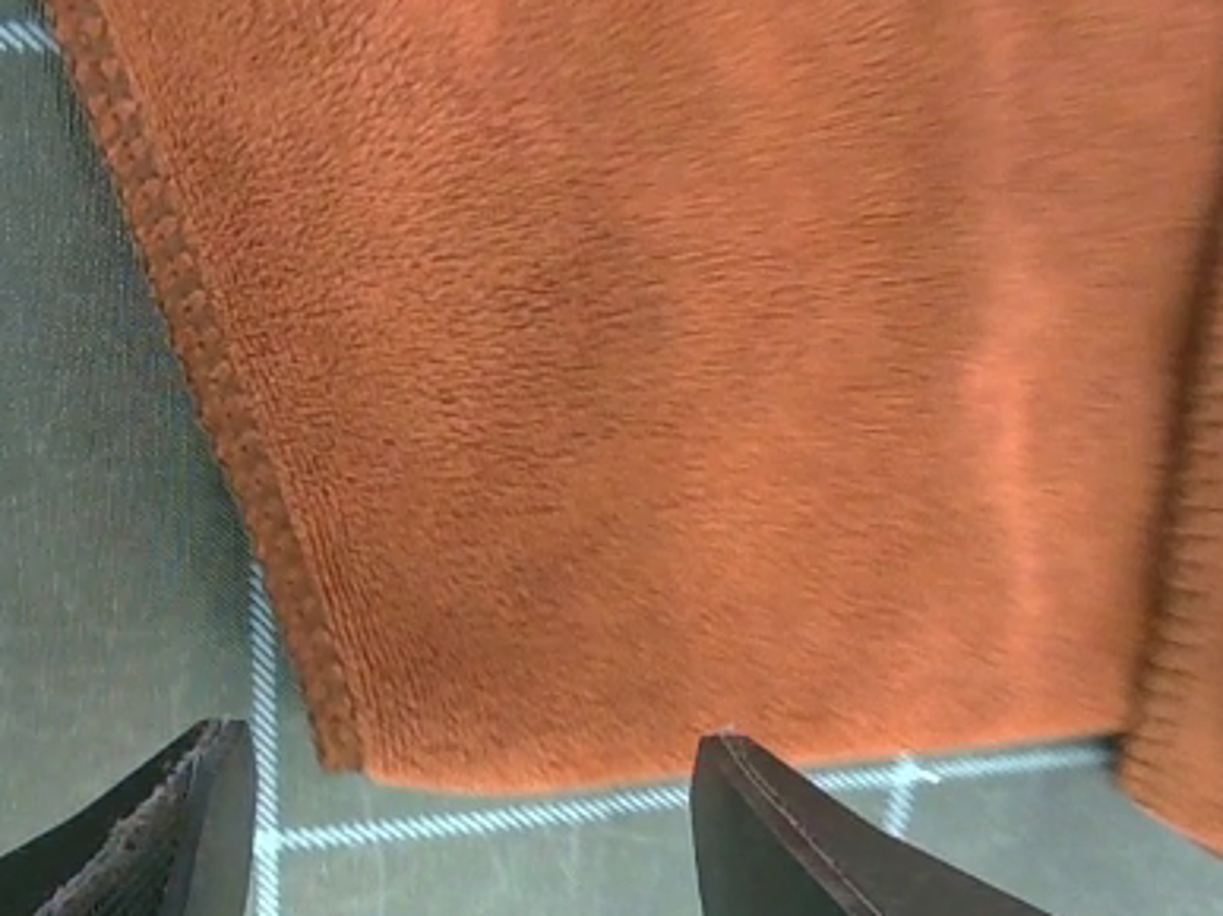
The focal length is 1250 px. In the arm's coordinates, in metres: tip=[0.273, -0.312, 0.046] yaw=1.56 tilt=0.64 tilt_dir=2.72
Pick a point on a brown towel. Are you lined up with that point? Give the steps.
Brown towel: pixel (674, 247)
Going straight down, the gripper lands at: (422, 697)
Error right in the image ≈ 0.038 m
Error up in the image ≈ 0.059 m
Image right, in the arm's axes = (cos(yaw), sin(yaw)) = (cos(1.56), sin(1.56)) = (0.011, 1.000)
Image up, in the arm's axes = (-sin(yaw), cos(yaw)) = (-1.000, 0.011)
Move = error right × image right + error up × image up = 0.038 × (0.011, 1.000) + 0.059 × (-1.000, 0.011) = (-0.059, 0.039) m
New position = tip + move = (0.273, -0.312) + (-0.059, 0.039) = (0.214, -0.273) m
Distance to move = √((-0.059)² + 0.039²) = 0.071 m
Lined up (within 0.02 m)? 0.071 ≥ 0.02, so no
